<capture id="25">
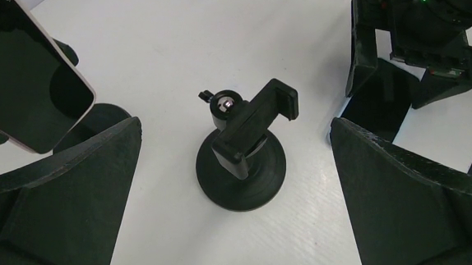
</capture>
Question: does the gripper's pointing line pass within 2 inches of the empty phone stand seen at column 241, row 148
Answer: nope

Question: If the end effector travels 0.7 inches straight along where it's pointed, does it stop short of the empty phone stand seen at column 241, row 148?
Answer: yep

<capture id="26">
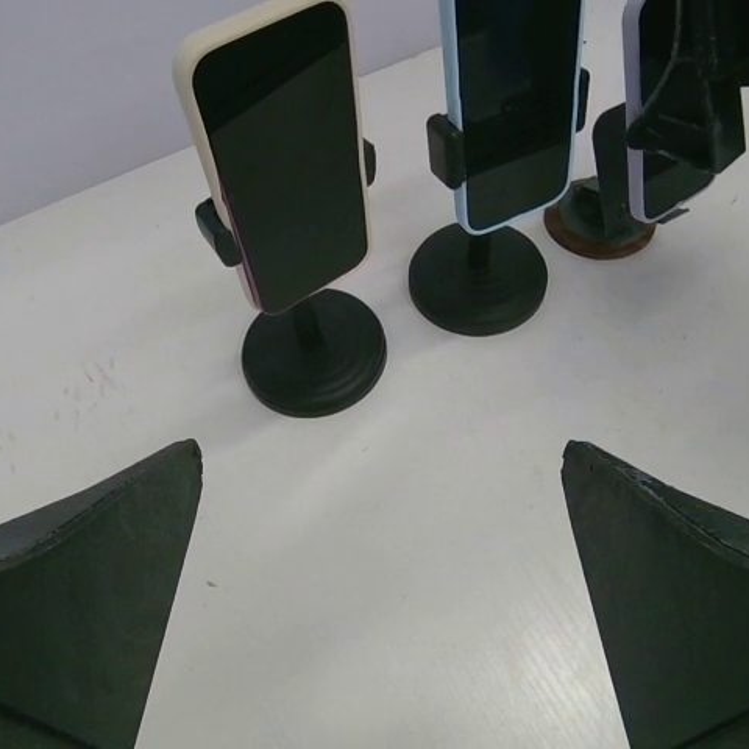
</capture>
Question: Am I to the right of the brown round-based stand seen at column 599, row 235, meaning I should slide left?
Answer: nope

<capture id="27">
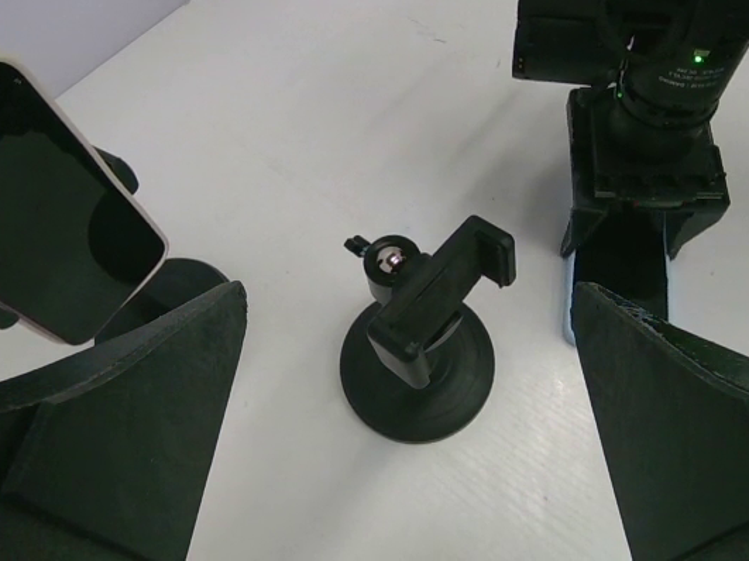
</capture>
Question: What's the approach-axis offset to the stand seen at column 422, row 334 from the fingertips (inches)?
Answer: 1.2 inches

